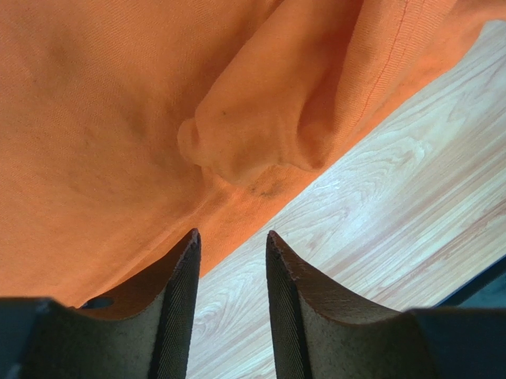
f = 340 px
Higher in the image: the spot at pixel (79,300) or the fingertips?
the fingertips

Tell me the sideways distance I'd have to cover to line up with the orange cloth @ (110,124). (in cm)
4.7 left

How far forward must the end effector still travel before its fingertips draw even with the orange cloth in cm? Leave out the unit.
2.4

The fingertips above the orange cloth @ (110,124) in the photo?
no

